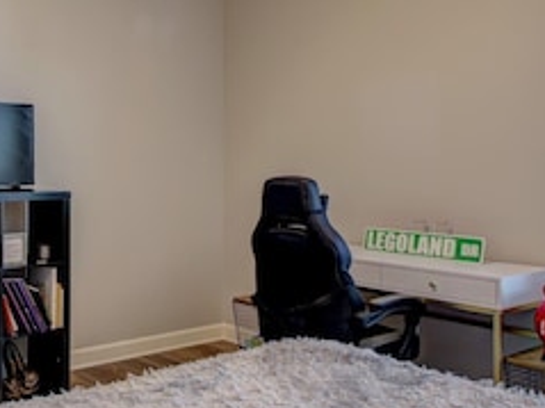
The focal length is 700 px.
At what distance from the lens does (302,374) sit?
6.51 ft

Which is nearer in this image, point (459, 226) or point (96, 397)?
point (96, 397)

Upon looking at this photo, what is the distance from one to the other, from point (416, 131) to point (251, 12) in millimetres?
1386

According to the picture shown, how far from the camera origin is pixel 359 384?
1.93 m

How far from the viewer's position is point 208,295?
469 centimetres

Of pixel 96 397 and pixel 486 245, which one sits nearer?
pixel 96 397

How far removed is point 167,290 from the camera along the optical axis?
4434 mm

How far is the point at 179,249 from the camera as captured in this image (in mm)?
4489

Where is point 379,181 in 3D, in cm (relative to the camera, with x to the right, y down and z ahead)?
(54, -13, 398)

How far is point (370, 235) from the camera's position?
3.86 m

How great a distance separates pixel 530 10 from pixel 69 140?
2.37m

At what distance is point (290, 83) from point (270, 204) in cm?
150

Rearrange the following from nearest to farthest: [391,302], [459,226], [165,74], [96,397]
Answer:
[96,397] < [391,302] < [459,226] < [165,74]

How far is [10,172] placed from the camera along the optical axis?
3301mm

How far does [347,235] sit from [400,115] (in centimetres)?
73

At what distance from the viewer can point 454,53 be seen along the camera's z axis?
12.0ft

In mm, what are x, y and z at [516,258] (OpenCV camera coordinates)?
(1071, 242, 3519)

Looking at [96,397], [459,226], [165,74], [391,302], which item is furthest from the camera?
[165,74]

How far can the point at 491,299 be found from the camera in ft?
10.2

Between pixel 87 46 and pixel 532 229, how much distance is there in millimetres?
2464

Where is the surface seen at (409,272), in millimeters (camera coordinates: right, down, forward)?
(583, 301, 3368)

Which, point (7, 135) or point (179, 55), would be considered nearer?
point (7, 135)

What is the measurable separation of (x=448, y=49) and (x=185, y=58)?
5.28 feet
